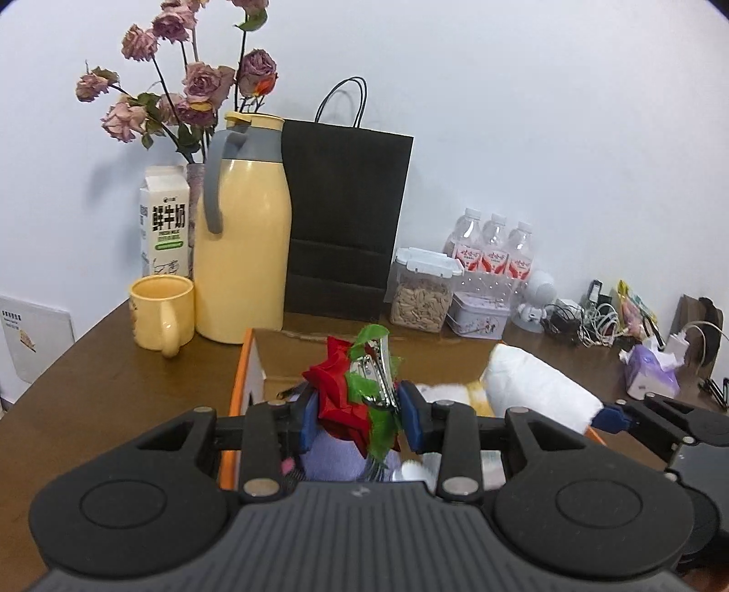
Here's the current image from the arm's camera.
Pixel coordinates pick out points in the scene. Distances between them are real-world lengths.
**need distance point (116,363) to point (412,283)**
My estimate is 0.471 metres.

**Distance from camera to point (151,312): does it exceed 0.84 metres? (yes/no)**
No

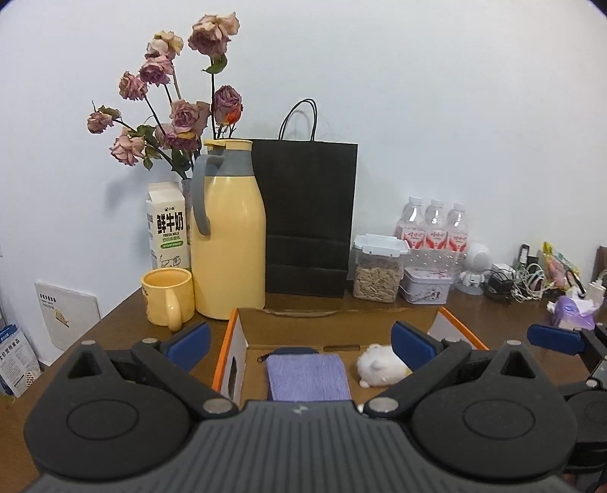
**need distance point (468,218) to point (173,392)**
My estimate is 0.779 metres.

**Distance from camera to point (129,290): does it exceed 0.6 metres? (yes/no)**
Yes

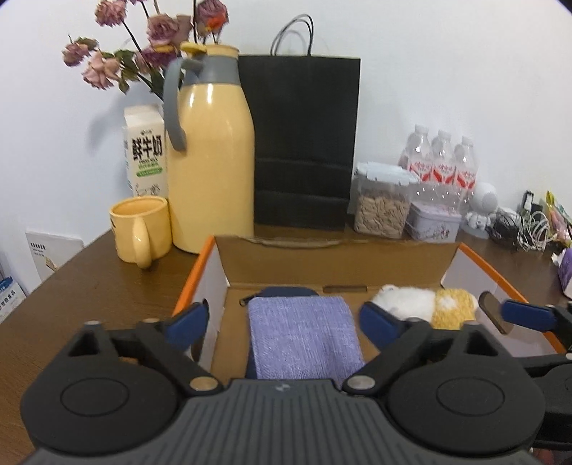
**need distance point (109,320) to point (281,341)**
My estimate is 0.200 metres.

**Distance from camera to point (281,341): does it exceed 0.1 metres? (yes/no)**
Yes

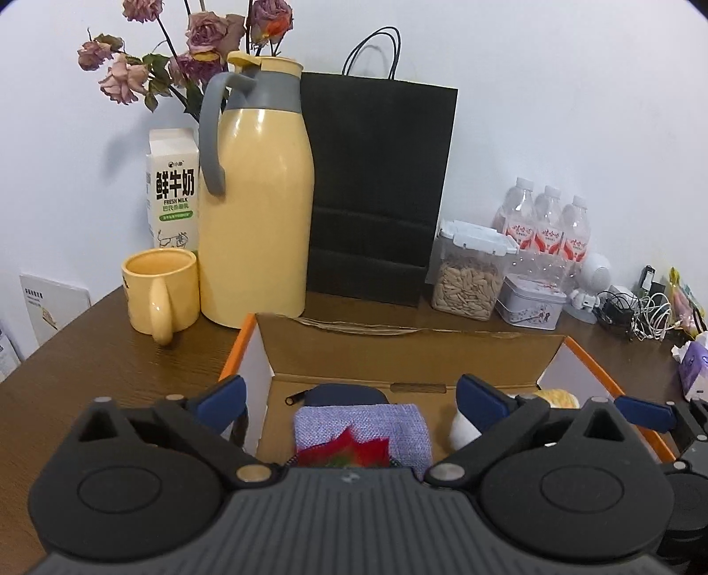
**need distance point (220,135) to point (242,466)**
My estimate is 0.332 metres.

**Distance from camera to point (267,215): does it exceed 0.46 metres? (yes/no)**
No

